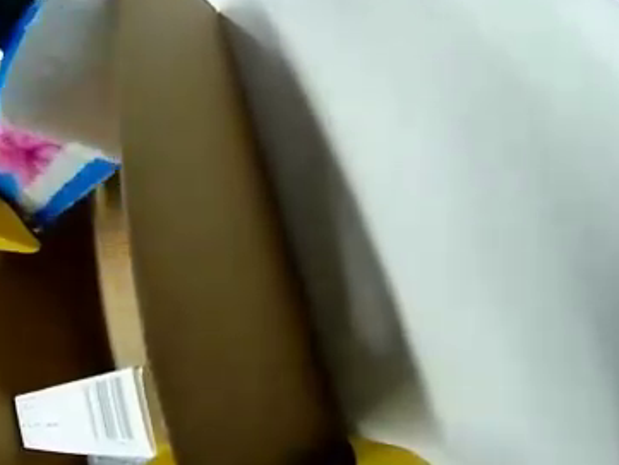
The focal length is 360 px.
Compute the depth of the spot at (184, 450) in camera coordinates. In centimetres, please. 5.9 cm
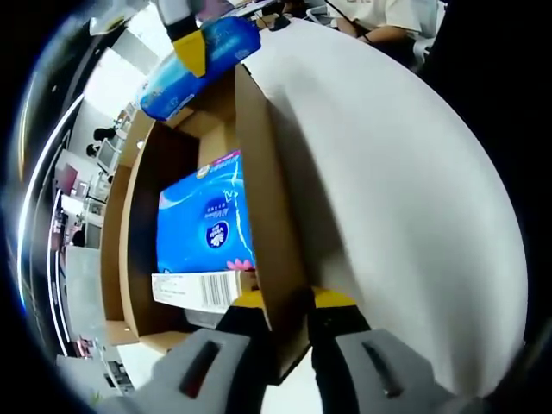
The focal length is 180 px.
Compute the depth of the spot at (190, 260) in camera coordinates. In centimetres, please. 14.0 cm
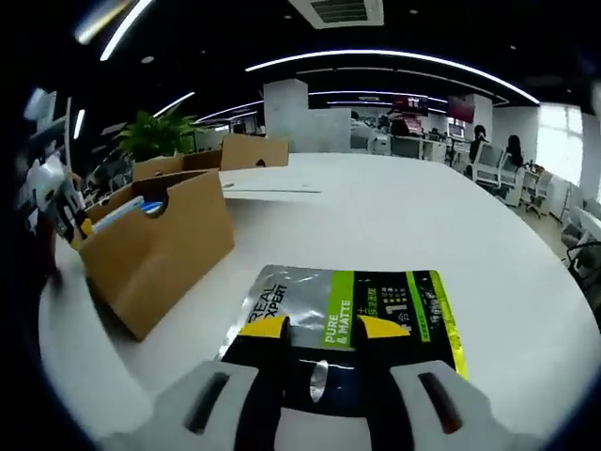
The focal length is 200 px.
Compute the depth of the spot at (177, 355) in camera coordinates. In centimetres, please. 9.6 cm
